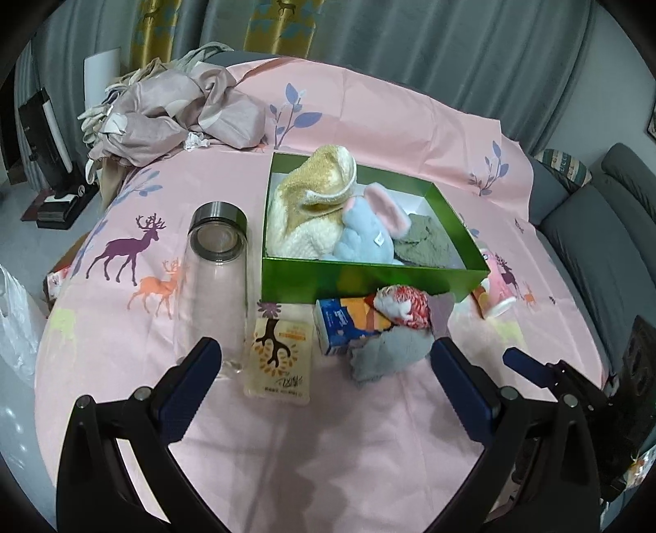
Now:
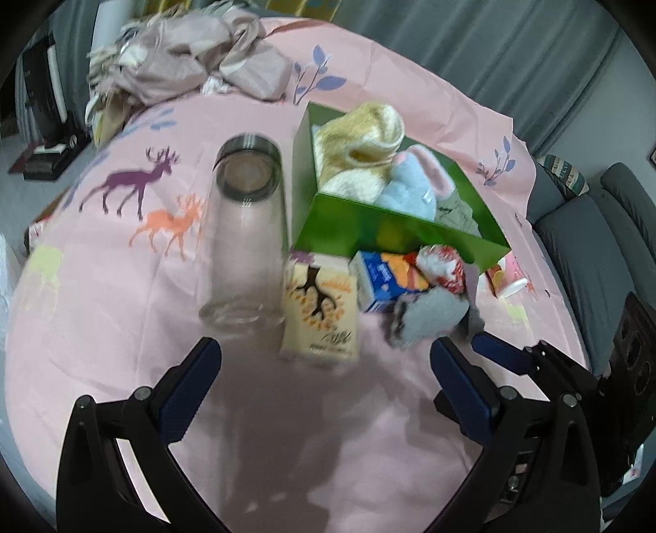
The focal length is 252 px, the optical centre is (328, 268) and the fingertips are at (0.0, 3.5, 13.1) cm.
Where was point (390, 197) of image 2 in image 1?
[344, 244]
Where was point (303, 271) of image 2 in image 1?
[263, 324]
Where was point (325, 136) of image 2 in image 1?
[285, 189]
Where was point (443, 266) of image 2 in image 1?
[397, 307]
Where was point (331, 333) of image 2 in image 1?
[283, 378]
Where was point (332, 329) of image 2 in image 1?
[284, 374]
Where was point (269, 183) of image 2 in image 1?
[236, 243]
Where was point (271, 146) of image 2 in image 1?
[236, 211]
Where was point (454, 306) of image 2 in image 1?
[414, 343]
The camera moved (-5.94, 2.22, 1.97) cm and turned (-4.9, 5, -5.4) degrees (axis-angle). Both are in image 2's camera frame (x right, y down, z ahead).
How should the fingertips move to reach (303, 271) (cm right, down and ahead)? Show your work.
In image 1: (263, 324)
Lens distortion: small
Corrected for the turn = (263, 324) rotated by (4.9, -5, 5.4) degrees = (236, 296)
Disparity in x = 236 - 303 = -67 px
Pixels from centre = 236 - 328 = -92 px
Depth = (focal length * move right - pixels from centre * move ahead) / disparity = (252 * (-5.94) - (-92) * 1.97) / (-67) = (-1496.88 - (-181.24)) / (-67) = -1315.64 / (-67) = 19.6 cm
Right of the camera = (x - centre x) * depth / focal length = (303 - 328) * 19.6 / 252 = -1.9 cm
Down from the camera = (y - centre y) * depth / focal length = (271 - 268) * 19.6 / 252 = 0.2 cm
From the fingertips = (right, down, depth) - fingertips = (-1.9, 0.2, 19.6) - (0.0, 3.5, 13.1) = (-1.9, -3.3, 6.5) cm
Would closing now pinch that exact spot? no
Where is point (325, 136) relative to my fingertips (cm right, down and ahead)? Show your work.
In image 1: (285, 189)
Lens distortion: significant, but it mostly cancels in the depth
Corrected for the turn = (285, 189) rotated by (4.9, -5, 5.4) degrees = (269, 158)
Disparity in x = 269 - 325 = -56 px
Pixels from centre = 269 - 328 = -59 px
Depth = (focal length * move right - pixels from centre * move ahead) / disparity = (252 * (-5.94) - (-59) * 1.97) / (-56) = (-1496.88 - (-116.23)) / (-56) = -1380.65 / (-56) = 24.7 cm
Right of the camera ~ -0.3 cm
Down from the camera ~ -14.4 cm
From the fingertips = (right, down, depth) - fingertips = (-0.3, -14.4, 24.7) - (0.0, 3.5, 13.1) = (-0.3, -17.9, 11.6) cm
Would closing now pinch that exact spot? no
